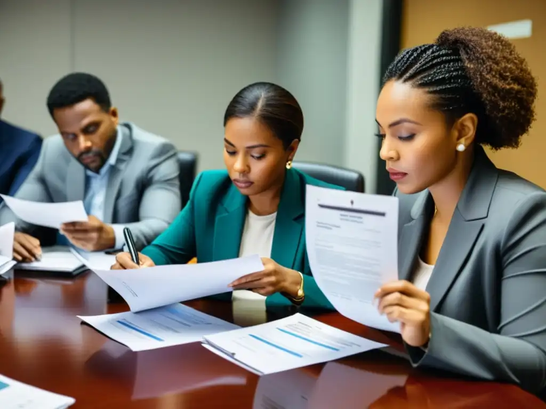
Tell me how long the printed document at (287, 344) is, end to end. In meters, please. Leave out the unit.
0.300
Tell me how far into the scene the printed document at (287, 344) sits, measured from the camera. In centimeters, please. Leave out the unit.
151.8
